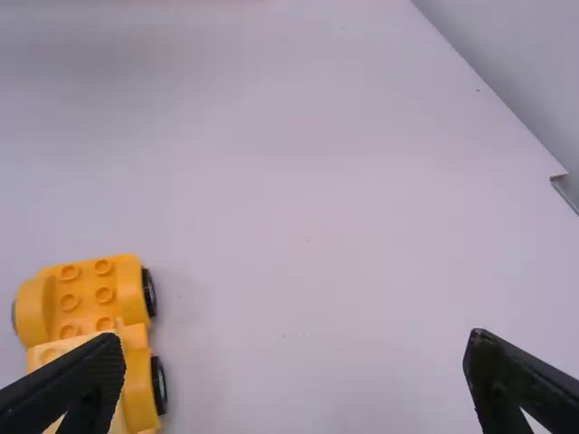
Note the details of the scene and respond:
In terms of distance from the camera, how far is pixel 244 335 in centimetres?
20.2

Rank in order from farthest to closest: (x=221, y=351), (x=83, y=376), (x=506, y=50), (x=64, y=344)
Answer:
(x=506, y=50)
(x=221, y=351)
(x=64, y=344)
(x=83, y=376)

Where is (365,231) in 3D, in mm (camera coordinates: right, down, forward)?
(54, 7, 257)

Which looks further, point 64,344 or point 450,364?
point 450,364

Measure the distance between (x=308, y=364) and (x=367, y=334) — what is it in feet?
0.137

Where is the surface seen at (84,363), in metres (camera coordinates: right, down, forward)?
(-0.046, 0.032, 0.078)

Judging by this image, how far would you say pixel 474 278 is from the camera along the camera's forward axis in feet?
0.819

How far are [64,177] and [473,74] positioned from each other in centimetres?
42.7

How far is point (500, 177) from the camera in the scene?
1.035 ft

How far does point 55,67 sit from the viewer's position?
299 mm

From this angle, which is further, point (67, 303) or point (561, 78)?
point (561, 78)

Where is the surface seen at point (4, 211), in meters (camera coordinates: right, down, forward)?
(-0.179, -0.006, 0.220)

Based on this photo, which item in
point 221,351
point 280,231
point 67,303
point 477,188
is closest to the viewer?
point 67,303

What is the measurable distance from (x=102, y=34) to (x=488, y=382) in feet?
1.319

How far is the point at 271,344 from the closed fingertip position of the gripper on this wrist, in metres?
0.113

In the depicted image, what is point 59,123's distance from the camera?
10.49 inches

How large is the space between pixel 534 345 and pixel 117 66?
0.391 metres

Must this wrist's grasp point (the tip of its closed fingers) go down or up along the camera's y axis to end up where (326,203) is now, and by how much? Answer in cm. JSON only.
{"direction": "up", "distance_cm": 4.8}

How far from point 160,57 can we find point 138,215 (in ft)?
0.589

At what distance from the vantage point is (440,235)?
0.875 feet

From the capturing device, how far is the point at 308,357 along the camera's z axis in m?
0.201

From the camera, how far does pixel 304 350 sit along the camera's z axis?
20.3 cm

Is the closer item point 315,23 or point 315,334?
point 315,334

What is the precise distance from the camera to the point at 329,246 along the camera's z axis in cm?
24.5

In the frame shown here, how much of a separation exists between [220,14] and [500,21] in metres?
0.316

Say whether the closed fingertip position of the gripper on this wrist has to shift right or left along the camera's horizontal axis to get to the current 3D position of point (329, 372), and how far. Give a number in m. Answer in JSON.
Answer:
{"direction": "right", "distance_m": 0.021}

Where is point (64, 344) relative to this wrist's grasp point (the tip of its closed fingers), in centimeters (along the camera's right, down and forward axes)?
(-9.8, 1.9, 5.7)
